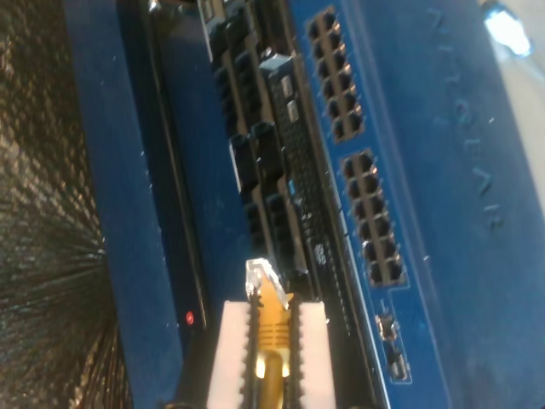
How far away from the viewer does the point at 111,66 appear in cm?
51.8

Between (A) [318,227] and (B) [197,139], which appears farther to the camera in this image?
(B) [197,139]

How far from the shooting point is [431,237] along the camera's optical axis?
1.103 feet

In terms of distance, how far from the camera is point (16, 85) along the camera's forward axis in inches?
15.83

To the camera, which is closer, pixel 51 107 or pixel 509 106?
pixel 51 107

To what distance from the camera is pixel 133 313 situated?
0.47m

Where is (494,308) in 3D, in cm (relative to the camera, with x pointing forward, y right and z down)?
(36.6, 15.1, 7.4)

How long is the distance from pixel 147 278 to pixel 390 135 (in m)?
0.28

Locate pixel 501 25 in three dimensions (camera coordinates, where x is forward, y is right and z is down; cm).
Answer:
(56.5, 24.1, -19.1)

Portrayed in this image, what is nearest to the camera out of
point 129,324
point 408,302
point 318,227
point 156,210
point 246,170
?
point 408,302

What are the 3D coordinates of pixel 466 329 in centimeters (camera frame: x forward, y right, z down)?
(33.6, 12.0, 8.2)

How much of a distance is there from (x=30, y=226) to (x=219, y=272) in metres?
0.20

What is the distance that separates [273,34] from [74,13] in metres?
0.25

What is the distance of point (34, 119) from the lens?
40.8 centimetres

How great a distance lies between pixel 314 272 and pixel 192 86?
0.784ft

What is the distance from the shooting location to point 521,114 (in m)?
0.62

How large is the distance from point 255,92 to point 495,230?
207 millimetres

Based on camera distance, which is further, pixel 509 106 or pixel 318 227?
pixel 509 106

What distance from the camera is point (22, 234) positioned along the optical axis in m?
0.39

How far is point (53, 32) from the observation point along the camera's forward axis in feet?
1.42

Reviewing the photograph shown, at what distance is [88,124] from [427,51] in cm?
30.3

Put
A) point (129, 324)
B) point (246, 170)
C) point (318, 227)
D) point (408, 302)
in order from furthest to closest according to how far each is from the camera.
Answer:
point (129, 324) > point (246, 170) > point (318, 227) > point (408, 302)

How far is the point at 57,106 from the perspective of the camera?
42.4 cm
